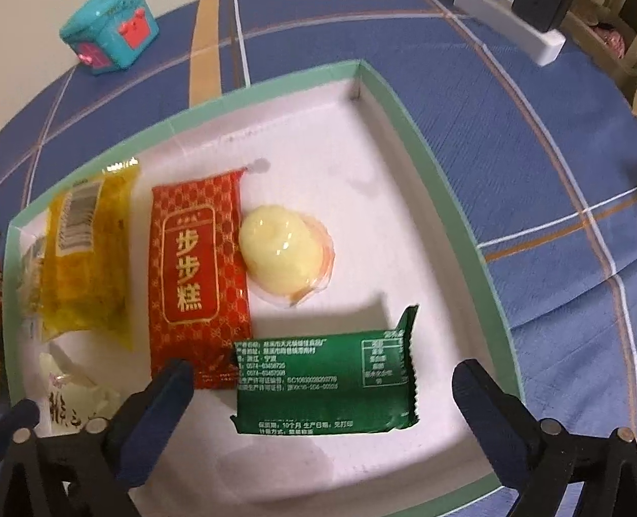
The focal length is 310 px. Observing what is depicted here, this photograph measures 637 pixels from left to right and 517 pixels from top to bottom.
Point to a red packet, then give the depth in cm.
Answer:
(196, 276), 14.2 cm

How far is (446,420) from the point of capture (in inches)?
4.87

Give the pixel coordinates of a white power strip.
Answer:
[507, 20]

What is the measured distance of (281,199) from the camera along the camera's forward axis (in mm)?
163

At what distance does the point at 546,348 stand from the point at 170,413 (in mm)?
175

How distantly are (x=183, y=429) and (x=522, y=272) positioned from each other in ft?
0.648

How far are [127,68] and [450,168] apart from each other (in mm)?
311

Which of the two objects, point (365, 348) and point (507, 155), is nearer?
point (365, 348)

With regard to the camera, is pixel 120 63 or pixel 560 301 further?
pixel 120 63

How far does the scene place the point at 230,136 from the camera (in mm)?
179

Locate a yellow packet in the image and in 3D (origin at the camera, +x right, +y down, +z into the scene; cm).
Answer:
[84, 261], at (-11.4, 0.0, 12.0)

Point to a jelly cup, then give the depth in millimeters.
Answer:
(285, 245), 119 millimeters

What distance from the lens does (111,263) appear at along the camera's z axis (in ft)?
0.437

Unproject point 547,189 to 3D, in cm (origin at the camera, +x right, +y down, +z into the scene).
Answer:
(14.3, -4.5, 15.4)

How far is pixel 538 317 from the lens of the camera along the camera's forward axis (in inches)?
5.26

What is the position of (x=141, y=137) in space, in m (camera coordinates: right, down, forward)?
(-0.108, -0.075, 0.158)

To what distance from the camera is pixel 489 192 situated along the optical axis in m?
0.156

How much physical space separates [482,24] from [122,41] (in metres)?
0.350

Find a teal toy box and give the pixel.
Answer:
(110,35)

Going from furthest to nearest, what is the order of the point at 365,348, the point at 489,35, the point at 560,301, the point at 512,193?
the point at 489,35 → the point at 512,193 → the point at 560,301 → the point at 365,348

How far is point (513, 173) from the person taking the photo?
158 mm

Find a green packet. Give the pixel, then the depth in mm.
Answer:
(325, 380), 110 mm

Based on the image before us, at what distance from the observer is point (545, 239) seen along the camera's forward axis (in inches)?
5.71
